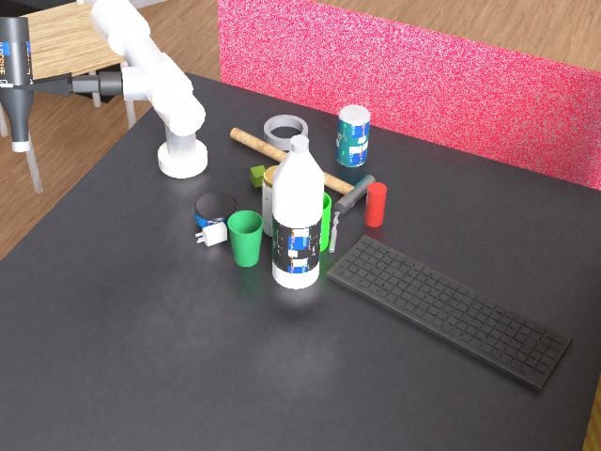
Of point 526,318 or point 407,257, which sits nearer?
point 526,318

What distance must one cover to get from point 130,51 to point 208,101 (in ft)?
1.60

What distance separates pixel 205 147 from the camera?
1.83 m

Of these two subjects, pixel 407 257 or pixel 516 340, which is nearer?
pixel 516 340

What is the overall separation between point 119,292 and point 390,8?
287.3 centimetres

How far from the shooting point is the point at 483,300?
61.56 inches

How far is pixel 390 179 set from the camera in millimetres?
1824

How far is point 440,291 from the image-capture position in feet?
5.18

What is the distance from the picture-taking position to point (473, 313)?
5.054 ft

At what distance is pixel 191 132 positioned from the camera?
174.4 centimetres

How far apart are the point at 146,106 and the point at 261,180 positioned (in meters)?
1.83

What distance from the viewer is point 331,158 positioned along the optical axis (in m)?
1.87

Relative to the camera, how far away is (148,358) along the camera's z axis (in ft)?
4.83

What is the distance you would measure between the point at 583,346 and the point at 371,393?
393 mm

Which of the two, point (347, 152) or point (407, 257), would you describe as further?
point (347, 152)

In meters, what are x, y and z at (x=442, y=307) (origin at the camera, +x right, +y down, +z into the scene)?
(0.255, 0.147, 1.552)

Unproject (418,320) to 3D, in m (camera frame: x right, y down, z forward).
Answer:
(0.208, 0.168, 1.529)
